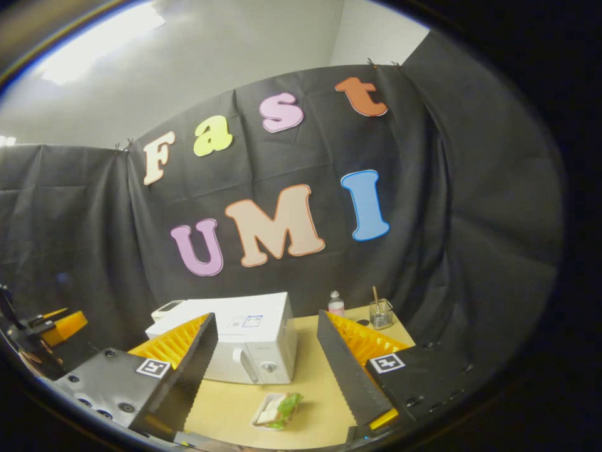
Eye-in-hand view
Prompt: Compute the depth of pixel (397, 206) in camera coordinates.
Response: 76.4 cm

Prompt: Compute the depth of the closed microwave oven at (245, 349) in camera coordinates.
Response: 38.7 cm

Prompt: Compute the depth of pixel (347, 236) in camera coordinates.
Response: 79.4 cm

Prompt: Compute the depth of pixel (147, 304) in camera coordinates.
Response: 85.7 cm

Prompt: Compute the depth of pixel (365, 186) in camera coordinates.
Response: 76.5 cm

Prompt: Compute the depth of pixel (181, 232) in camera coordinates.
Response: 85.8 cm

